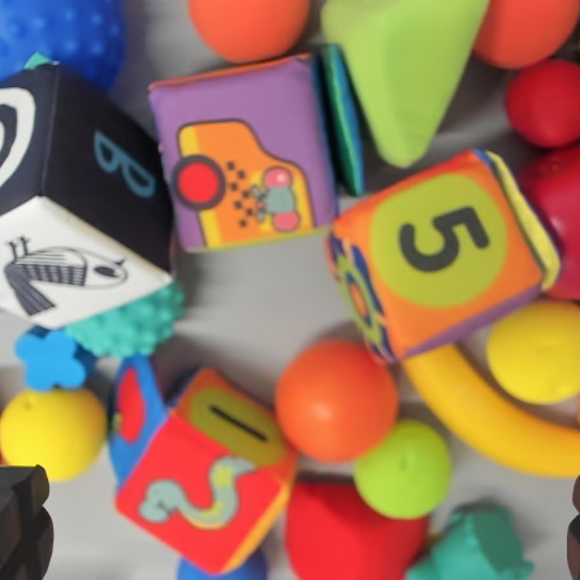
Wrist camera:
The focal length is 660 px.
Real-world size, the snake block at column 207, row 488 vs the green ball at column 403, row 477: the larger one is the snake block.
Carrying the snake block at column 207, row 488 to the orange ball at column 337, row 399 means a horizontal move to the right in the frame.
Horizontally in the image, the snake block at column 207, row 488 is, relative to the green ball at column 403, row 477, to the left.
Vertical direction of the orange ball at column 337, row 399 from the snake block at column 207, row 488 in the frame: up
